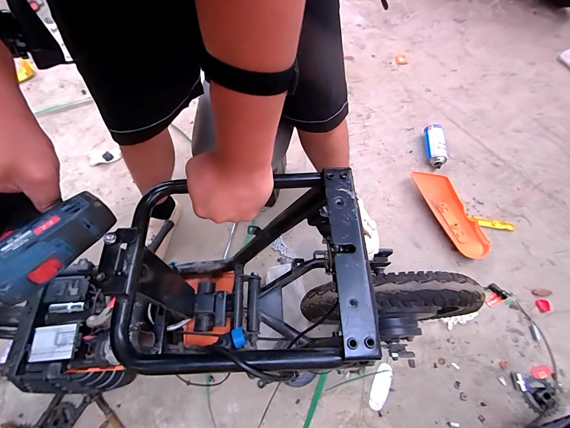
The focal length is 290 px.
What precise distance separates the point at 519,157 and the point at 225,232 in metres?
1.16

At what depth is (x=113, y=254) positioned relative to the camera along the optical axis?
30.4cm

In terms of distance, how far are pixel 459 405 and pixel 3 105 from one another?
1.08 meters

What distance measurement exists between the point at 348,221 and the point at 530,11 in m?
1.77

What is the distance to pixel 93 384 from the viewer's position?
2.273ft

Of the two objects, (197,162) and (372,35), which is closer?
(197,162)

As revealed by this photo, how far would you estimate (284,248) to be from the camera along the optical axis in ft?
3.21

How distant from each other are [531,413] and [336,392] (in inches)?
20.06

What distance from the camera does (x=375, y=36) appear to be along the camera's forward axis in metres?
1.44

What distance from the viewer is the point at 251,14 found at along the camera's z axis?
18.9 centimetres

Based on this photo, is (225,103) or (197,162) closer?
(225,103)

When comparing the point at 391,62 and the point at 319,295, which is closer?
the point at 319,295

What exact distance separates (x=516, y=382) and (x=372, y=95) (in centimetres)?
115.7

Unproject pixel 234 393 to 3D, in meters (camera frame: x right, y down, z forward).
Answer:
(-0.137, 0.488, 0.777)

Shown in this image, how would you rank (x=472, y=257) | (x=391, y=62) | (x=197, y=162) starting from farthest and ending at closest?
(x=391, y=62) > (x=472, y=257) > (x=197, y=162)

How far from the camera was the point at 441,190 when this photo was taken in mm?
1026

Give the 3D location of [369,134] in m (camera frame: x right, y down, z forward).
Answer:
(0.351, -0.330, 1.185)

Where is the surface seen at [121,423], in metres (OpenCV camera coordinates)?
(-0.441, 0.566, 0.772)

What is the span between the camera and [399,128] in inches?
47.97

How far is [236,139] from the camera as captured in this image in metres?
0.28

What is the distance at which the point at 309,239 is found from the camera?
1.00 metres

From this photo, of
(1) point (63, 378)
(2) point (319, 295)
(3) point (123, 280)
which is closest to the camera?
(3) point (123, 280)

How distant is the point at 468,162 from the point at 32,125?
1.27 meters
